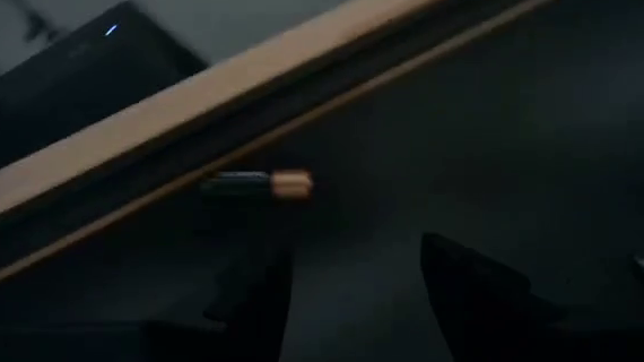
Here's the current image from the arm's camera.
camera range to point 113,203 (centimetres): 17.6
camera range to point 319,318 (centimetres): 19.4
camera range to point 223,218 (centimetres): 18.9
